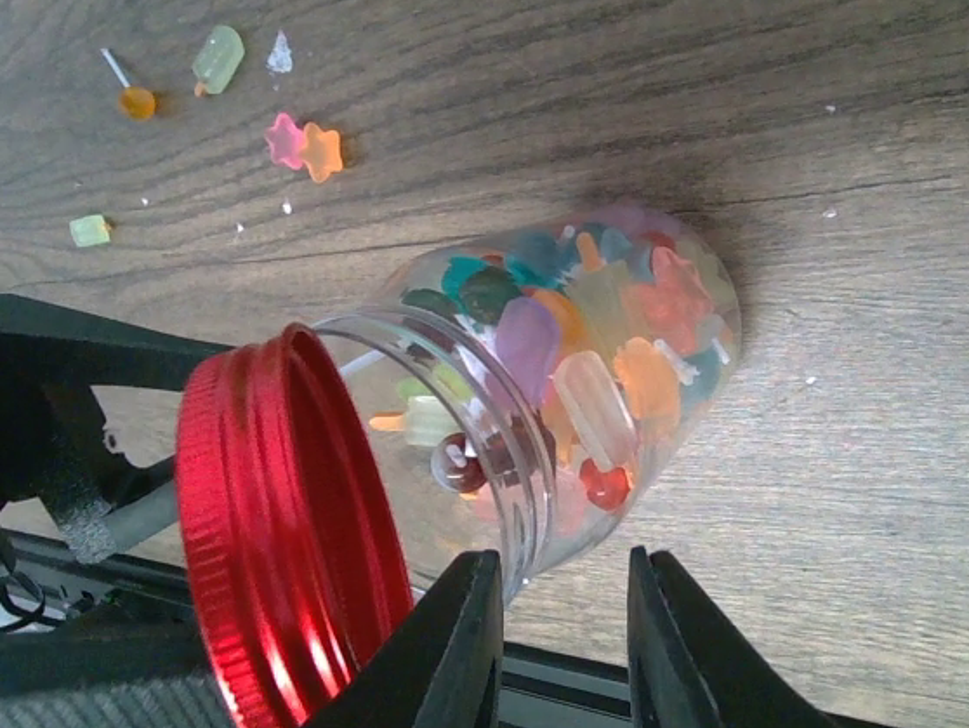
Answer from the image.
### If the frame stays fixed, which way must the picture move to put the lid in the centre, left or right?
right

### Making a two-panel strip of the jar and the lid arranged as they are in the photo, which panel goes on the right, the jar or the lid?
the jar

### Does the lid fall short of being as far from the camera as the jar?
yes

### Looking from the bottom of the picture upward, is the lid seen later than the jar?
no

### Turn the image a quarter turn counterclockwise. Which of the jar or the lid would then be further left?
the jar

